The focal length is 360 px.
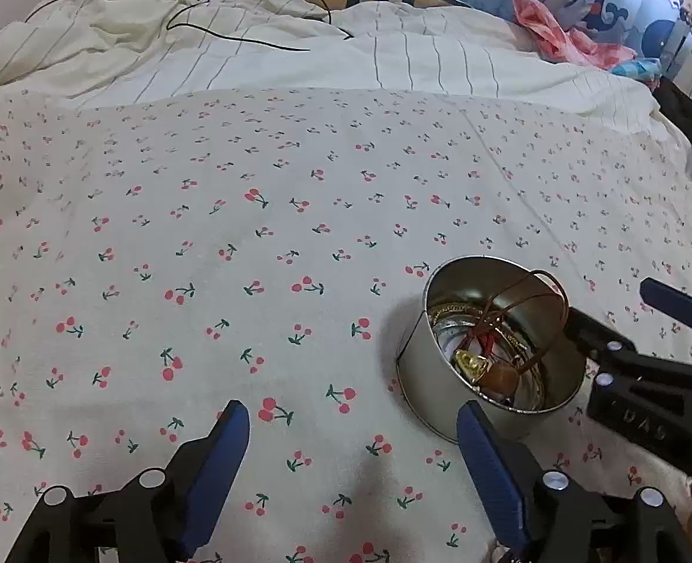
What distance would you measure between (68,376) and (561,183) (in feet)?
1.583

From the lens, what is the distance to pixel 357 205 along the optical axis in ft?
0.919

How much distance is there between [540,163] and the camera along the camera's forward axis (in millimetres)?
375

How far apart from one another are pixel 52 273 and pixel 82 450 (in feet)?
0.407

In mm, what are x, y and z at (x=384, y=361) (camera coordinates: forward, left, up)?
(195, -21, -44)

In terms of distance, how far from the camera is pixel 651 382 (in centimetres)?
10.2

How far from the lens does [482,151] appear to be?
1.196 feet

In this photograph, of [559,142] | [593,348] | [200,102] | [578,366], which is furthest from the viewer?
[559,142]

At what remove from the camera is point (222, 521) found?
13.7cm

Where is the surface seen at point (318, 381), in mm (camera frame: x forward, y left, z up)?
(183, 14, -52)

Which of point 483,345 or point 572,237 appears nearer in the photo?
point 483,345

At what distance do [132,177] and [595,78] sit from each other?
913 millimetres

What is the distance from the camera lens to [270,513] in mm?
143

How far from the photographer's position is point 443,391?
158mm

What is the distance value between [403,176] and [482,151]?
12.3 centimetres

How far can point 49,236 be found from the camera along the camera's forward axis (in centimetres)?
21.4

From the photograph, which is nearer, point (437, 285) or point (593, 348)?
point (593, 348)

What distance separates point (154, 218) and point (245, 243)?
0.243 feet

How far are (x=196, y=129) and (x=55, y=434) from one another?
1.005 ft

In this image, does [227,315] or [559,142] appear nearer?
[227,315]

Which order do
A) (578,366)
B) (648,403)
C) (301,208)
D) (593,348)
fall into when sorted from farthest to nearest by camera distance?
1. (301,208)
2. (578,366)
3. (593,348)
4. (648,403)

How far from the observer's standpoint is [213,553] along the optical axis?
0.408 ft

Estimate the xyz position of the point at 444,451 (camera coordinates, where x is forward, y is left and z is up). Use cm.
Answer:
(16.6, -5.1, -8.6)
